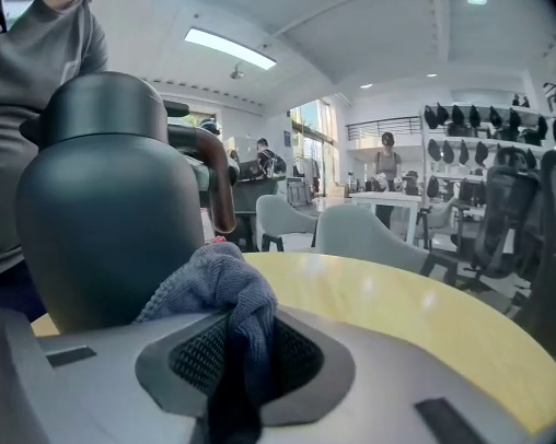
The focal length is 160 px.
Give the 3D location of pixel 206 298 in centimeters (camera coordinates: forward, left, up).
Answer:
(9.0, 4.3, -4.7)

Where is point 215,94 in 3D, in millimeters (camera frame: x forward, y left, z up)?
(2619, 1164, 2547)

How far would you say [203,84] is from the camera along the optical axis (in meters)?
2.280

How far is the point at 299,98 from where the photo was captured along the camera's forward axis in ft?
9.741

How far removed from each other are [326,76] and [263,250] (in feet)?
9.946

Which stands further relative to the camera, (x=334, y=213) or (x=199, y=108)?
(x=199, y=108)

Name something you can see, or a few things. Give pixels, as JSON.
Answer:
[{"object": "cloth", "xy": [224, 288]}, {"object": "kettle", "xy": [107, 210]}]

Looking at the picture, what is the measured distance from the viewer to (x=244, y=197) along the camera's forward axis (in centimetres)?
139.8

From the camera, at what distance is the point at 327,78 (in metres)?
2.215

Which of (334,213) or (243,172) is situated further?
(243,172)

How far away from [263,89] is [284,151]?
1.763 metres

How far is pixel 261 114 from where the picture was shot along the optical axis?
3.552 m

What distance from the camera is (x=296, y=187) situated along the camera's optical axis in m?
4.339

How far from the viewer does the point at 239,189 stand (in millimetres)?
1430

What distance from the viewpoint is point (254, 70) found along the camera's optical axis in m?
2.182

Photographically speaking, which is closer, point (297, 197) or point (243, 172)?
point (243, 172)

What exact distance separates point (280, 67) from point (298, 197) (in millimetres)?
2994

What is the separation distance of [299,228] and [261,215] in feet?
1.052
